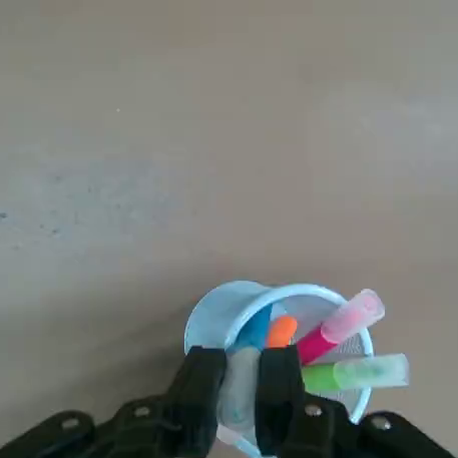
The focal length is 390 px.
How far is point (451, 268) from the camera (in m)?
0.360
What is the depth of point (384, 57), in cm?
33.9
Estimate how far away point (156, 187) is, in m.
0.262
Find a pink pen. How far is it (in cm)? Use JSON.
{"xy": [340, 326], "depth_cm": 20.4}
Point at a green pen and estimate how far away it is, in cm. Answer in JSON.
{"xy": [355, 374], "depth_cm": 20.2}
